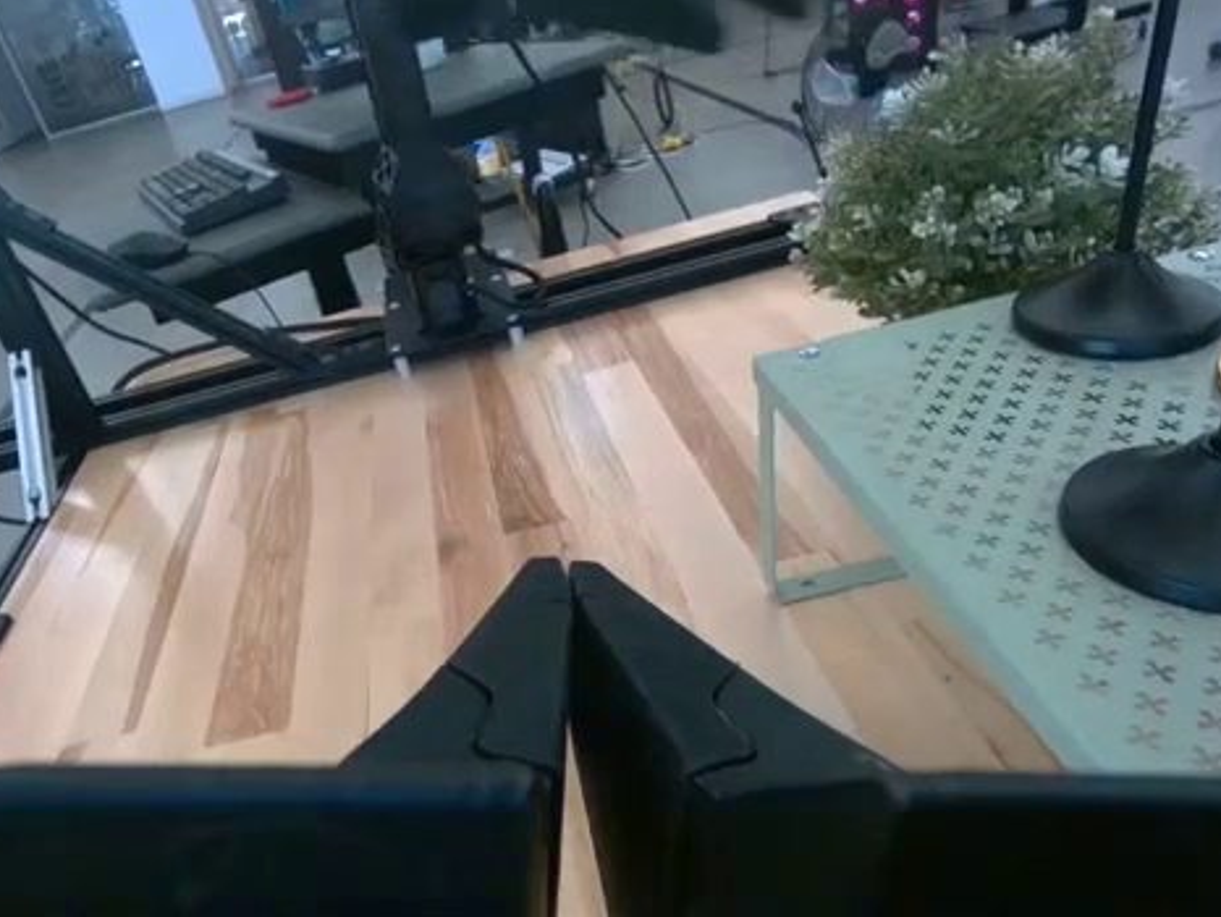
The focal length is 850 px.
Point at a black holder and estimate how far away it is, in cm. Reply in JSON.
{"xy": [1122, 313], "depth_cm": 30.8}
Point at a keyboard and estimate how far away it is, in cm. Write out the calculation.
Pixel: (208, 192)
Opposite edges: (153, 209), (267, 168)
Apparent span = sqrt((267 - 153)^2 + (209 - 168)^2) = 121 px
Actual span ≈ 15.8 cm
Distance from the camera = focal length * actual span / apparent span = 850 * 15.8 / 121 = 111.0 cm
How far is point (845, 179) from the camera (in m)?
0.447
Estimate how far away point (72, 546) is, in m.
0.631
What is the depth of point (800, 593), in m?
0.427
